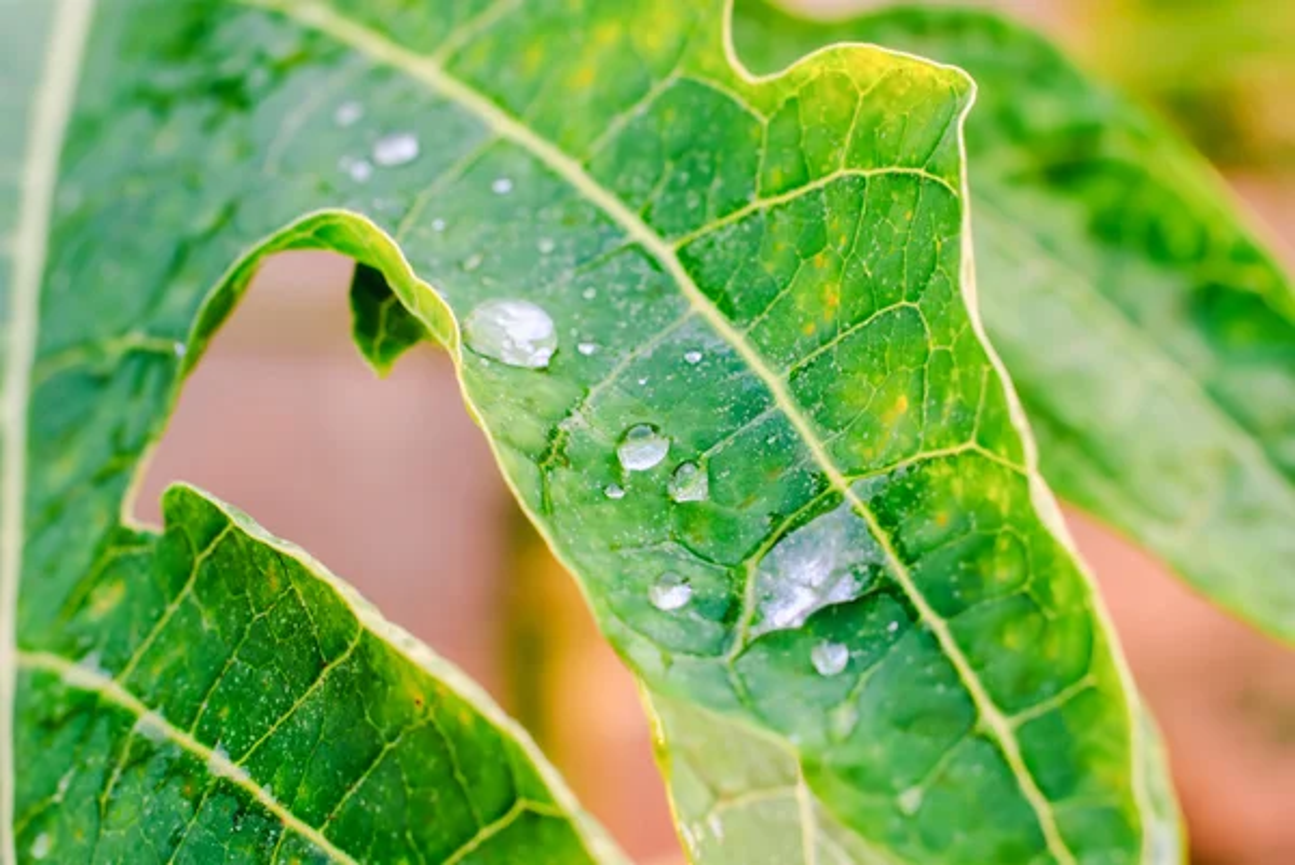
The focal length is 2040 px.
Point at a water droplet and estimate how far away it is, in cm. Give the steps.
Pixel: (814, 570)
Opposite edges: (752, 628), (866, 525)
Size in the image = sqrt((866 - 752)**2 + (628 - 525)**2) = 154 px
Physical size ~ 1.3 cm
Depth = focal length * physical size / size in the image = 2040 * 1.3 / 154 = 17.2 cm
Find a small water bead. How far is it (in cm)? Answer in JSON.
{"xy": [512, 333], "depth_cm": 18.2}
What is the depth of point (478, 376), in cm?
17.2
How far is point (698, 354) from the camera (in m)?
0.18
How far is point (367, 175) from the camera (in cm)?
21.0
